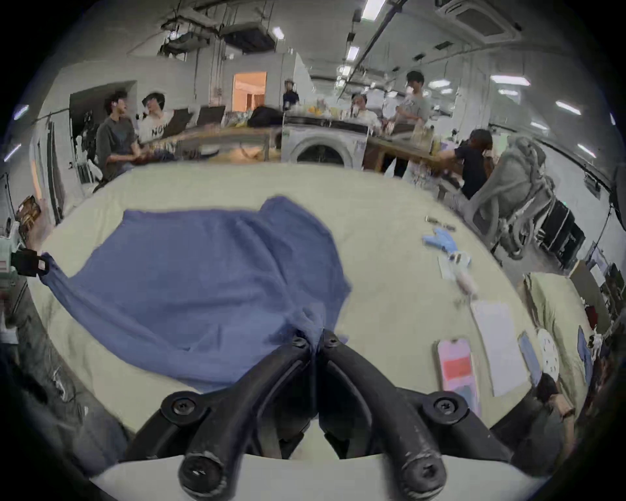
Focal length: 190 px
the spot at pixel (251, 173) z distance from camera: 728mm
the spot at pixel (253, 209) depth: 473mm
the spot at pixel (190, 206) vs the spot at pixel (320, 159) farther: The spot at pixel (320, 159)
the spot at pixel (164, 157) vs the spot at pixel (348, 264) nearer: The spot at pixel (348, 264)
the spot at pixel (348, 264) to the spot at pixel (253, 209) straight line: 292mm
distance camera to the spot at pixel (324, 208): 517mm
